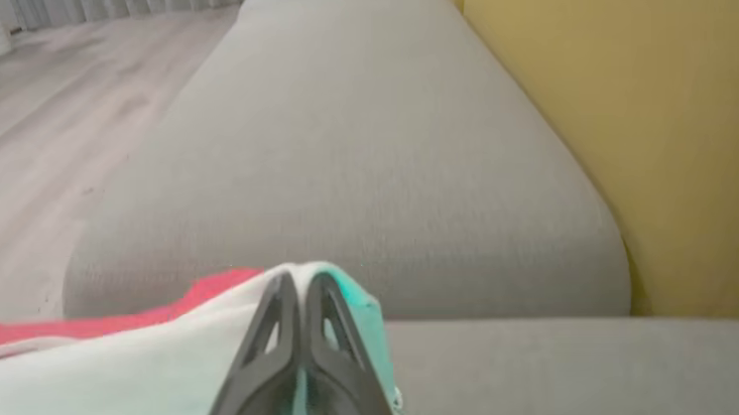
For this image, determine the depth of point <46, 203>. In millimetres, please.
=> 1213mm.
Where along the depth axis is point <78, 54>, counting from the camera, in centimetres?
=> 257.6cm.
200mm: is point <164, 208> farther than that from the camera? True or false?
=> True.
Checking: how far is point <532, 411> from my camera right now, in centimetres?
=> 26.5cm.
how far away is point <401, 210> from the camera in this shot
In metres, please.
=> 0.467m.
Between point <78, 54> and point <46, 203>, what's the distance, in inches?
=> 69.1in.
